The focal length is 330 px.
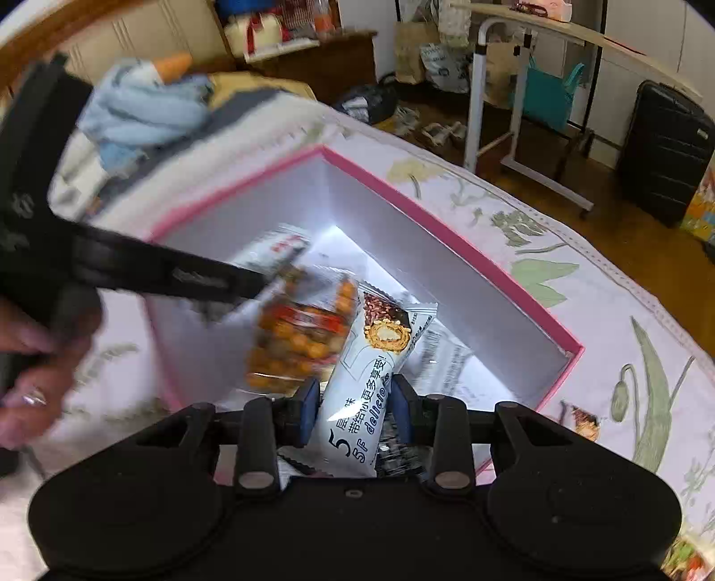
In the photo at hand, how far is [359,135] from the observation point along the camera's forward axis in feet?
1.777

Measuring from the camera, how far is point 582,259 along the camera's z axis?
329mm

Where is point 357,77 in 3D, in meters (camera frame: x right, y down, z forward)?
(0.014, -0.818, 0.974)

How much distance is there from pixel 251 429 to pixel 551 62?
174.3cm

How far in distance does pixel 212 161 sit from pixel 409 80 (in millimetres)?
1283

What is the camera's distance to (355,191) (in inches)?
11.81

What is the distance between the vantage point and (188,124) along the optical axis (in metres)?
0.623

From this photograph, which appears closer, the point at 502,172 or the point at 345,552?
the point at 345,552

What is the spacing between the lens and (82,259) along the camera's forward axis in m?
0.087

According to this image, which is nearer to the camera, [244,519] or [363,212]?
[244,519]

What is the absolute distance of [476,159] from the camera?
86.4 cm

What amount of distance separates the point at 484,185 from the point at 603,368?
291 mm

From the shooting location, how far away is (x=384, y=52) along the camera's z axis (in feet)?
4.336

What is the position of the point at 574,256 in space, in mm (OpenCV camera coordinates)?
(264, -63, 332)

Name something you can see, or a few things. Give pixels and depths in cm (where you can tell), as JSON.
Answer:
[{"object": "box", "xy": [451, 236], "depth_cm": 22.4}, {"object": "blue plush toy", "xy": [142, 107], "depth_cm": 54.7}, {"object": "matching white packet", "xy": [370, 389], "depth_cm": 13.7}, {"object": "folding desk", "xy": [513, 89]}, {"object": "black suitcase", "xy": [666, 147]}]

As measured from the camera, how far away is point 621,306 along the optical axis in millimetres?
285

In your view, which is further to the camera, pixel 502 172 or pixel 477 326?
pixel 502 172

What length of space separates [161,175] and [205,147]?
112 millimetres
